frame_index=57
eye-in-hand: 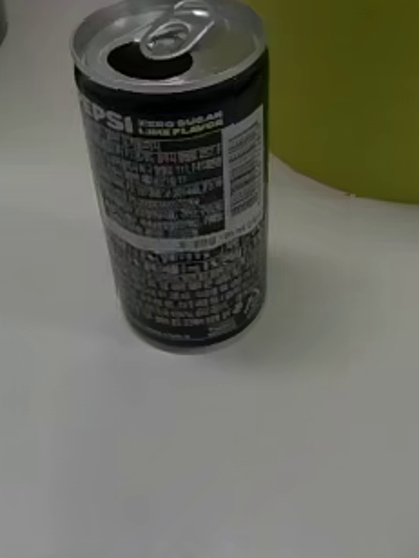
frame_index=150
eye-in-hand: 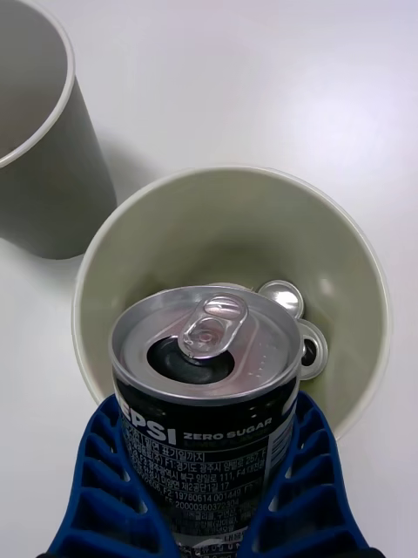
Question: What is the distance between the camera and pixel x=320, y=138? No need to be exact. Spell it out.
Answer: Fifty-two centimetres.

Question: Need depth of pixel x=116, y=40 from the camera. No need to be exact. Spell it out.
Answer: Fifty-nine centimetres.

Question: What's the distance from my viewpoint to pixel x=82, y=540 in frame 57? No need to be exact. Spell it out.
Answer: Twenty centimetres.

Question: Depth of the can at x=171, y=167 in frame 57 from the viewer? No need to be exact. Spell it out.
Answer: Eighteen centimetres.

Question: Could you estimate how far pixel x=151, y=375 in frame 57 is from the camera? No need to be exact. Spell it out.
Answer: Twenty-three centimetres.

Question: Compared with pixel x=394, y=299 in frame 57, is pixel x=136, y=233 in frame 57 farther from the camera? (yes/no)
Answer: No.

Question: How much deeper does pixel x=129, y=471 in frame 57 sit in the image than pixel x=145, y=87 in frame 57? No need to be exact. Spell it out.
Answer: Four centimetres.

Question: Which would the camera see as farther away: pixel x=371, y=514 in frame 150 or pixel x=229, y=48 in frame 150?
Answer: Pixel x=229, y=48 in frame 150.

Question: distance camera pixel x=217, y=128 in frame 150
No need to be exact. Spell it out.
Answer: Fifty-three centimetres.

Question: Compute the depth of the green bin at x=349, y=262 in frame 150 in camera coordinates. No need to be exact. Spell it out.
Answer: Twenty-six centimetres.

